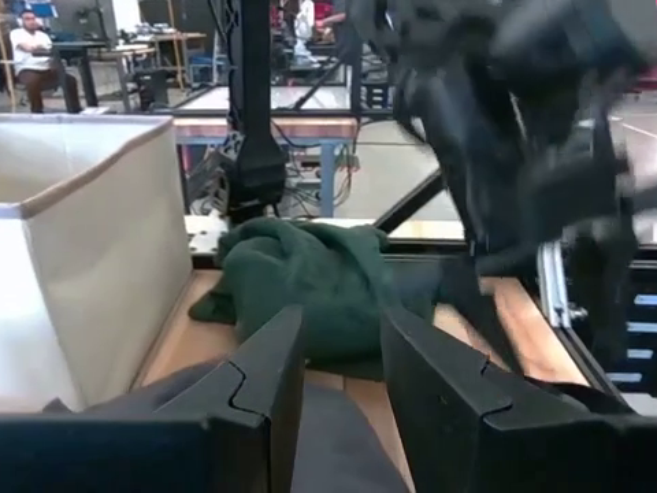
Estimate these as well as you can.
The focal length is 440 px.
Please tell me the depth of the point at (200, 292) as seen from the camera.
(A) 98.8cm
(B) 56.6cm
B
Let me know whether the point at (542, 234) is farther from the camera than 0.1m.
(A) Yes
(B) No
A
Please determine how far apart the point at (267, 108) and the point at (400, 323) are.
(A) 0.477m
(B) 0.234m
A
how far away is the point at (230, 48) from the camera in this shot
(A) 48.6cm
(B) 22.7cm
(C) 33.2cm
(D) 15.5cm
A
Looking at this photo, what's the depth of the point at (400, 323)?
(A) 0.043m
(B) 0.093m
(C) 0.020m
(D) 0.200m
B
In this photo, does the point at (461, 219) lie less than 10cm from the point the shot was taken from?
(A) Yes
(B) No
B
